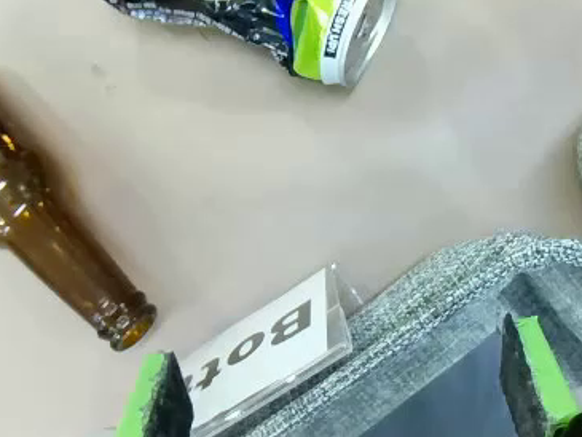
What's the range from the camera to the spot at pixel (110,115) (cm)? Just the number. 28
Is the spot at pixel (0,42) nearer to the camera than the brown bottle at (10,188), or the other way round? brown bottle at (10,188)
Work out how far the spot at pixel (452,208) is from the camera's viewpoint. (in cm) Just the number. 24
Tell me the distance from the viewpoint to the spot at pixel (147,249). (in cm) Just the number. 27
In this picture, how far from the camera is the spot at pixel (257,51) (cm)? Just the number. 26
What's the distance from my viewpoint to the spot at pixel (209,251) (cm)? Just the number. 26
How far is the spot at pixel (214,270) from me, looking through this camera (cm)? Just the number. 26
